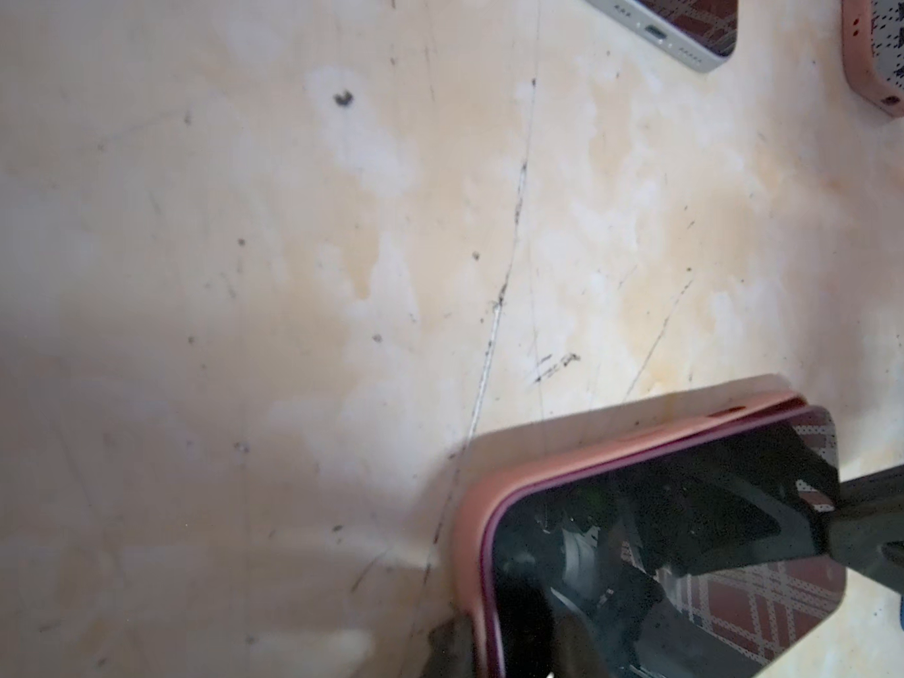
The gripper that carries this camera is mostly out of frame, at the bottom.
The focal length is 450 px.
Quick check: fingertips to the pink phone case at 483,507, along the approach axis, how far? ~14mm
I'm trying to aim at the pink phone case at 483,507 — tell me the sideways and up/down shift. Left 5mm and up 24mm
